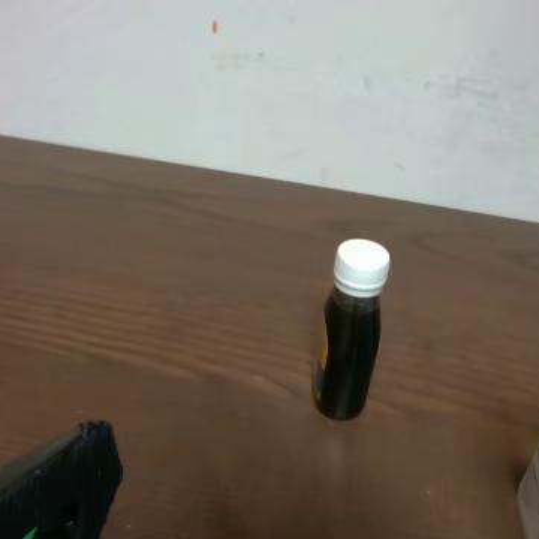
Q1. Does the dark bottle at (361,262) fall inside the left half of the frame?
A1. no

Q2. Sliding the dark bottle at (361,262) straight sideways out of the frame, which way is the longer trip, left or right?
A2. left

